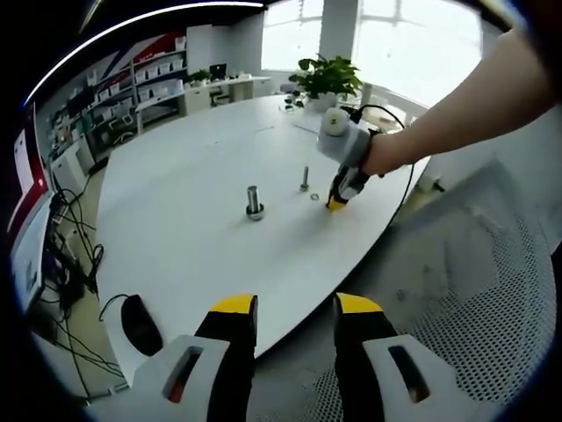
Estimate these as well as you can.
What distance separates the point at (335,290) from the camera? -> Seen from the camera, the point at (335,290) lies at a depth of 27.1cm.
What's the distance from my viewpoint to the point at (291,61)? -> The estimated depth of the point at (291,61) from the camera is 286.3cm.
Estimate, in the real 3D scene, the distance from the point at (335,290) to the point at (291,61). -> From the point at (335,290) to the point at (291,61) it is 414.8cm.
